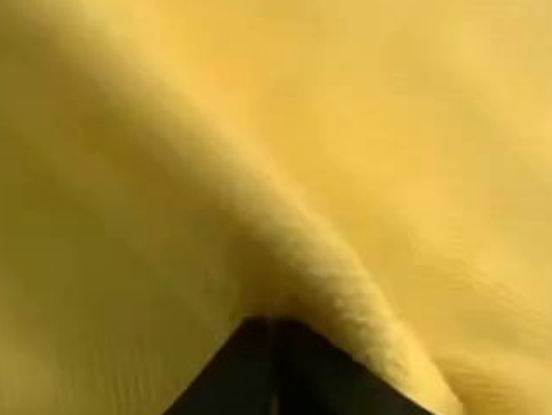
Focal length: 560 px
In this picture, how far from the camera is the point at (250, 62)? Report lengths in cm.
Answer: From the lens, the point at (250, 62) is about 11.9 cm away.
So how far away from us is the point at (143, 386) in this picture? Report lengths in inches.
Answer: The estimated depth of the point at (143, 386) from the camera is 4.2 in.
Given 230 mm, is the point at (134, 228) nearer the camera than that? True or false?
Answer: True
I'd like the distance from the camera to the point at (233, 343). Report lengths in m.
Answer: The point at (233, 343) has a depth from the camera of 0.090 m.
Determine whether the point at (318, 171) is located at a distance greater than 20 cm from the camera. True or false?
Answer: False
